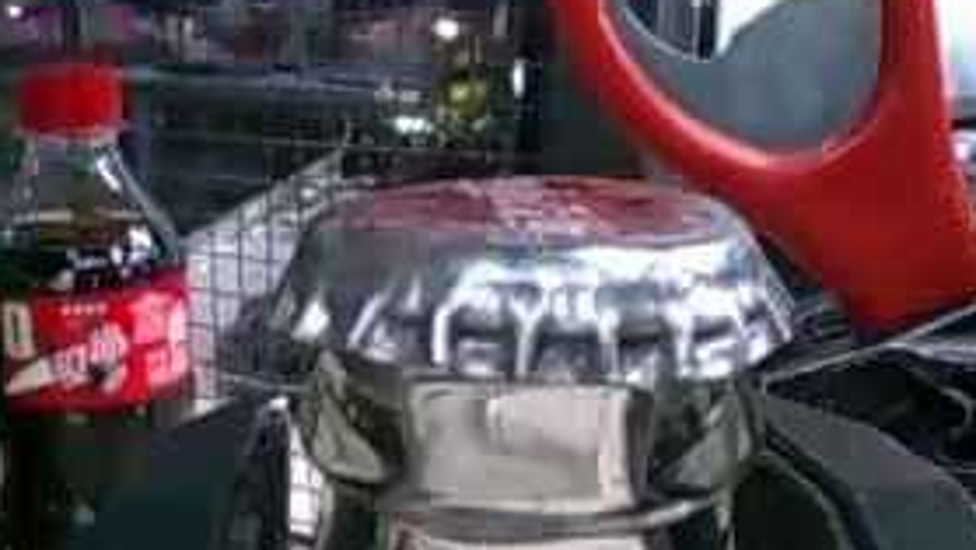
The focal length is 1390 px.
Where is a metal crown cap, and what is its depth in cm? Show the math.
Pixel: (494, 282)
Endpoints: (293, 269), (783, 290)
Size in the image = √((783 - 293)² + (290 - 269)²) = 490 px
True size ≈ 3.3 cm
Depth = focal length · true size / size in the image = 1390 · 3.3 / 490 = 9.4 cm
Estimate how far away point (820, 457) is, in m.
0.096
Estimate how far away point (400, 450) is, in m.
0.092
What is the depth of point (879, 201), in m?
0.143
